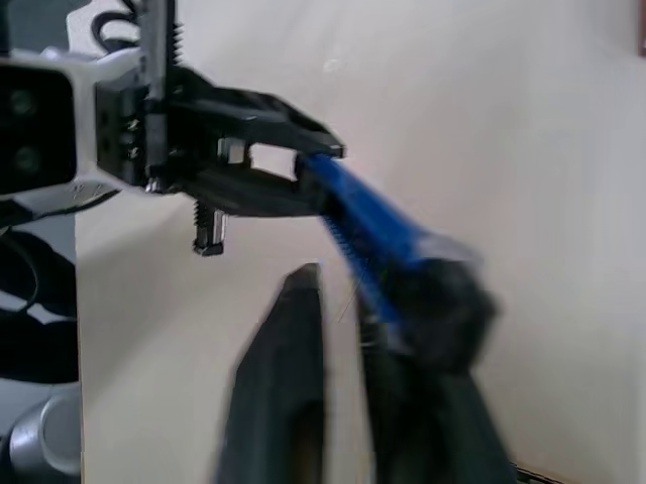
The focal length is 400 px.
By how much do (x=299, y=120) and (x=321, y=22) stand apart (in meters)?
0.26

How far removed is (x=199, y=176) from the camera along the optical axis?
0.462 ft

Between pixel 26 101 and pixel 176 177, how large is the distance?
0.169ft

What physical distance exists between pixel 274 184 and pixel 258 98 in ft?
0.09

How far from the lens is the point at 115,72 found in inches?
5.64

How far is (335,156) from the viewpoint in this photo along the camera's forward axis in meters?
0.12

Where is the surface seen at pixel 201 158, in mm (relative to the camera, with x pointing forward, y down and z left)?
(144, -30, 42)

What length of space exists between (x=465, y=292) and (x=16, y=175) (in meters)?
0.14

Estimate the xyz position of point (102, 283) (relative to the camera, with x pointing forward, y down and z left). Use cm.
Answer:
(28.9, 3.1, 15.7)

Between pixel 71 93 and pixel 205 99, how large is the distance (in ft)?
0.16

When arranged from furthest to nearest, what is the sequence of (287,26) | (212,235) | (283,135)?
1. (287,26)
2. (212,235)
3. (283,135)

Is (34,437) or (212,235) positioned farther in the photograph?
(34,437)

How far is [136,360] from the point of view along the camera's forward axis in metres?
0.25

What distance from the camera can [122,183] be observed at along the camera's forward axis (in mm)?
150

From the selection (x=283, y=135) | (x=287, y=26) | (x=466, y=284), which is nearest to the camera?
(x=466, y=284)

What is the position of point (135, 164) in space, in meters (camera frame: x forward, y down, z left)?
(0.144, -0.028, 0.066)

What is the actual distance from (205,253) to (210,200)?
5.3 cm

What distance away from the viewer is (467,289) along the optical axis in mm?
70

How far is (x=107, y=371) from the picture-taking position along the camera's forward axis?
25.6 centimetres

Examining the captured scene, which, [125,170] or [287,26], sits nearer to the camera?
[125,170]

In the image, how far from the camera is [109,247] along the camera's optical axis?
0.30 metres

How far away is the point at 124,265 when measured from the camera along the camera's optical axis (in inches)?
11.39

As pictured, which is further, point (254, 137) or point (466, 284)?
point (254, 137)
